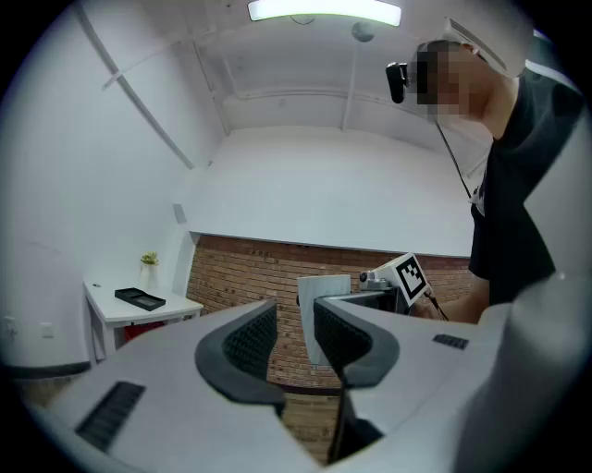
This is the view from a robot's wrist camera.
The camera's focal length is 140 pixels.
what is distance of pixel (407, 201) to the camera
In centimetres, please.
I'd say 121.2 cm.

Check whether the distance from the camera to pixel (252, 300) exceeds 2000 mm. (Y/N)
N

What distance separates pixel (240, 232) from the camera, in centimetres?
About 122.6 cm from the camera.

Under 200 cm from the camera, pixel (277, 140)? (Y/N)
Y

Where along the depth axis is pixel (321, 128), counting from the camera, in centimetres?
It's roughly 158.5 cm from the lens.

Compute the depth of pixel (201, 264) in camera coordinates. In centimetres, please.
About 130.5 cm from the camera.

